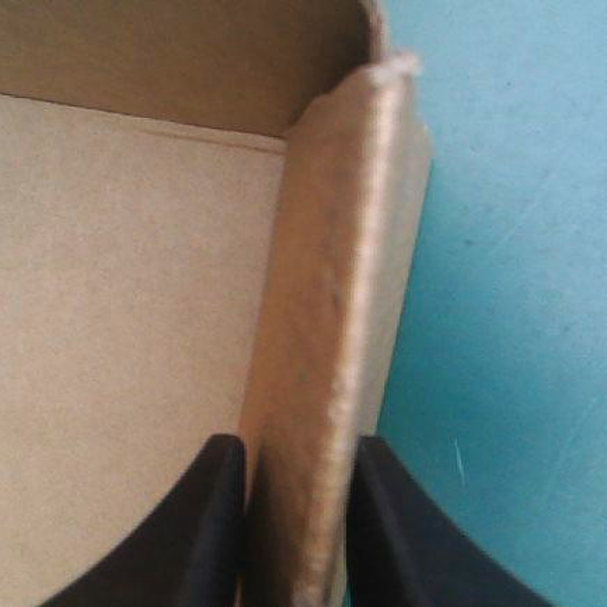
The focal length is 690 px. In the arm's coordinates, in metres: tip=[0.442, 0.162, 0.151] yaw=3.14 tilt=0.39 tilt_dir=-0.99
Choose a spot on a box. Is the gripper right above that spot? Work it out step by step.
Box: at (129, 217)
Where the gripper would land: (347, 416)
Error right in the image ~ -0.061 m
Error up in the image ~ 0.053 m
Image right, in the arm's axes = (cos(yaw), sin(yaw)) = (cos(3.14), sin(3.14)) = (-1.000, 0.002)
Image up, in the arm's axes = (-sin(yaw), cos(yaw)) = (-0.002, -1.000)
Move = error right * image right + error up * image up = -0.061 * (-1.000, 0.002) + 0.053 * (-0.002, -1.000) = (0.061, -0.053) m
Target = tip + move = (0.442, 0.162) + (0.061, -0.053) = (0.503, 0.109) m
Length of the move = sqrt(0.061**2 + (-0.053)**2) = 0.081 m
Lined up (within 0.02 m)? 0.081 >= 0.02, so no
